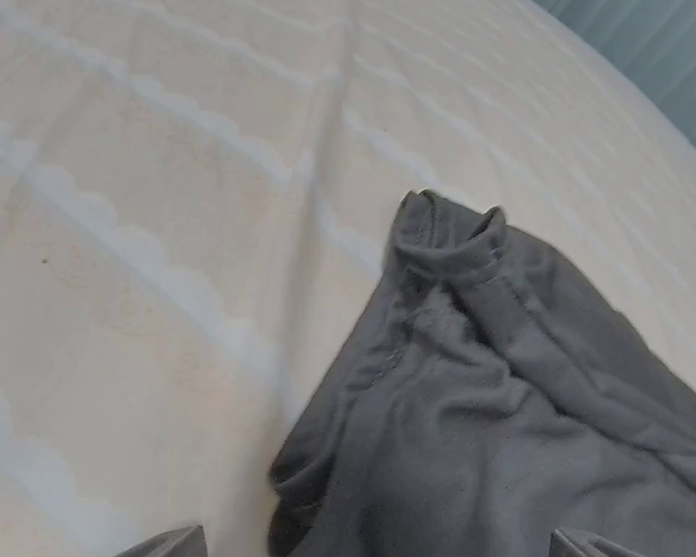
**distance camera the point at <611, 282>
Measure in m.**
About 0.241 meters.

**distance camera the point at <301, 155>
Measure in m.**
About 0.191 meters.

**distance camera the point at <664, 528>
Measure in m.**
About 0.126 meters.

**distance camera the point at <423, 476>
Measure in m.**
About 0.115 meters.

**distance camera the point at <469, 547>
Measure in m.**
About 0.103 meters.

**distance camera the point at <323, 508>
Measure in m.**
About 0.101 meters.

